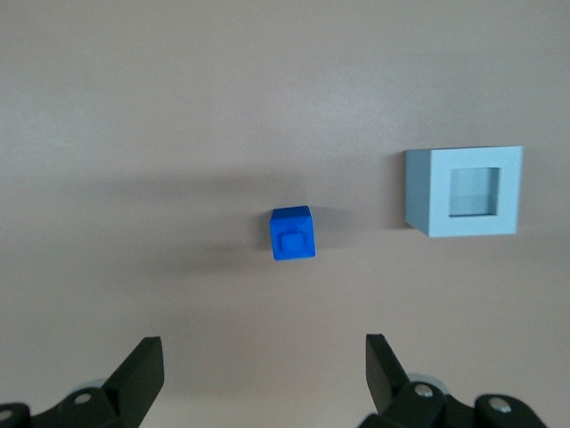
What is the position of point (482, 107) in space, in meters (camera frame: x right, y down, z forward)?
(0.233, -0.129, 0.410)

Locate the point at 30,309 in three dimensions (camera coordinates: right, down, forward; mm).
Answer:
(-352, 130, 463)

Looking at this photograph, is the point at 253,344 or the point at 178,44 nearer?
the point at 178,44

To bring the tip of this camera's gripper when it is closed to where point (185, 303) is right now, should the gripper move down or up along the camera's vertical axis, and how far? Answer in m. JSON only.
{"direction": "down", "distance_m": 0.066}

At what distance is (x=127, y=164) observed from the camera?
0.425 metres

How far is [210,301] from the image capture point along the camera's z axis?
1.508 ft

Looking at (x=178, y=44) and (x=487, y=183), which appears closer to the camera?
(x=487, y=183)

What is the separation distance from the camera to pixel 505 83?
1.326ft

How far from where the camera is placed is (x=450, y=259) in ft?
1.465

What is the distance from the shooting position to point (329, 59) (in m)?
0.401

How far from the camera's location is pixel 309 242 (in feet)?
1.204

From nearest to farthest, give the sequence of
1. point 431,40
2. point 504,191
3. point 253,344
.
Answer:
point 504,191
point 431,40
point 253,344

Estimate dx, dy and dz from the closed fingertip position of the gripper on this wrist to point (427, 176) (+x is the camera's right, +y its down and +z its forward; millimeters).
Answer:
(154, -92, 201)

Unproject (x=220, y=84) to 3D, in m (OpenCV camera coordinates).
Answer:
(-0.081, -0.155, 0.407)

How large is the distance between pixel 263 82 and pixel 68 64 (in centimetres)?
23.2

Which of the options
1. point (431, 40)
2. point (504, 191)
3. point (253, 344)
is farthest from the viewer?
point (253, 344)

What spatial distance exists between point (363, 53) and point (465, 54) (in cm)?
11.9

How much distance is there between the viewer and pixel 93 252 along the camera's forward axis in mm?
447

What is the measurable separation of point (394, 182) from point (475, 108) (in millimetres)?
128

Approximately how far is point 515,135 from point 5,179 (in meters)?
0.637

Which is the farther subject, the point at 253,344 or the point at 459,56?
the point at 253,344

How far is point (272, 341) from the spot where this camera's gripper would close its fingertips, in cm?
33.8

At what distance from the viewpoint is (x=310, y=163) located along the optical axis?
16.70 inches

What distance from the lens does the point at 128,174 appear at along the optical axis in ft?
1.403

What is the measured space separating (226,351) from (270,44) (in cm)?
40.1

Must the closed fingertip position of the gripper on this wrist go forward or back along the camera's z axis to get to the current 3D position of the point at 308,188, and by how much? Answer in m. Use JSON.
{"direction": "forward", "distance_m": 0.275}

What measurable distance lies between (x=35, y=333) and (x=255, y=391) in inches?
12.43
